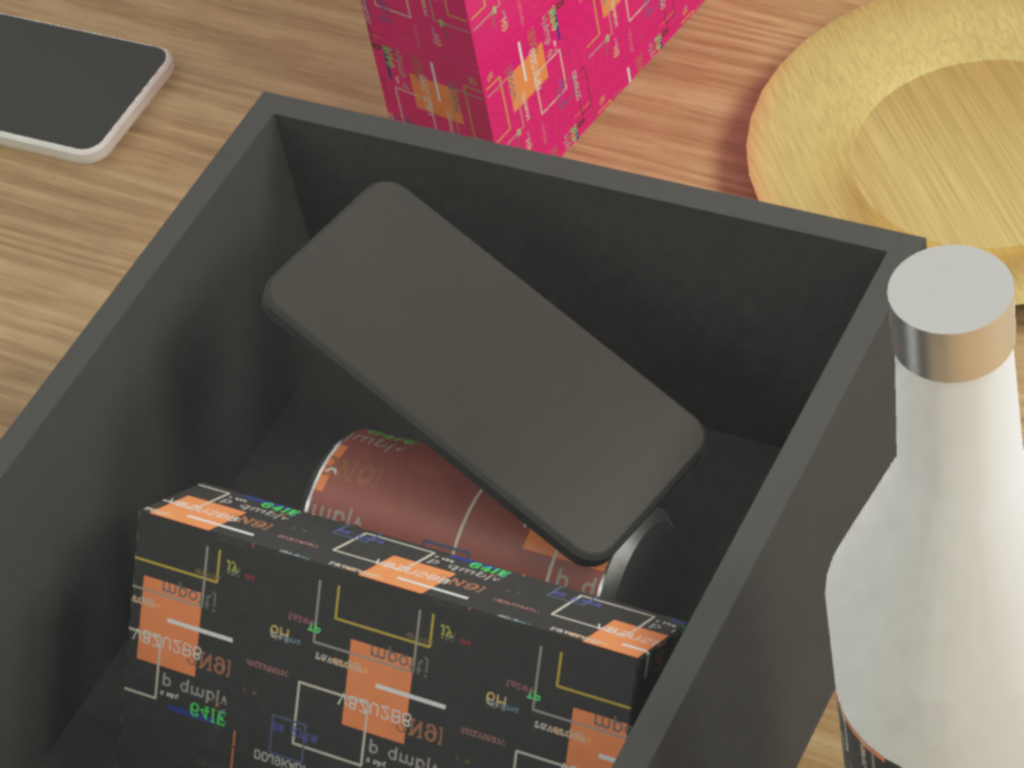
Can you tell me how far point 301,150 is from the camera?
1.047 meters

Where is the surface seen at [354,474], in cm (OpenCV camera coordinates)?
(-5.5, 3.1, 98.0)

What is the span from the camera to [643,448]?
3.121ft

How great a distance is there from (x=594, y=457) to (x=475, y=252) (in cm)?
8.6

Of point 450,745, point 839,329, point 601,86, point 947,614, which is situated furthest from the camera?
point 601,86

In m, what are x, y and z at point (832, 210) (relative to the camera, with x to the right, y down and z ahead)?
(0.127, -0.069, 1.116)

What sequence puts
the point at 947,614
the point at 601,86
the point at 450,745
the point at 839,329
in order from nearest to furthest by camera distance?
the point at 947,614 < the point at 450,745 < the point at 839,329 < the point at 601,86

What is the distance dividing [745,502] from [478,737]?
180mm

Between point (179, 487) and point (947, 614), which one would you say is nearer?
point (947, 614)

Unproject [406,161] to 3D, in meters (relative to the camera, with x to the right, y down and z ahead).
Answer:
(-0.038, -0.081, 1.023)

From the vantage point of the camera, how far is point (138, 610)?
3.098ft

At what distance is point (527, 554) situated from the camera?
94.7 centimetres

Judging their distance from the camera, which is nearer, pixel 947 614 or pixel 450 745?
pixel 947 614

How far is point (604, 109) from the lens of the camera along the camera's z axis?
3.910ft

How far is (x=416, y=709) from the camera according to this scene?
903 millimetres

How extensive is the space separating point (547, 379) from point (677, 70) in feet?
0.939

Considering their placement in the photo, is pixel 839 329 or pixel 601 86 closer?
pixel 839 329

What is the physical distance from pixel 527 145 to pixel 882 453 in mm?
258

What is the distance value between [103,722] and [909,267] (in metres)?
0.431

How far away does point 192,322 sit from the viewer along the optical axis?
3.349ft

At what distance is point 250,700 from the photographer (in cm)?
93.1

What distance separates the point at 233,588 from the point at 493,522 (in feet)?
0.304

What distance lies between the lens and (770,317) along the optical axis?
0.994 meters
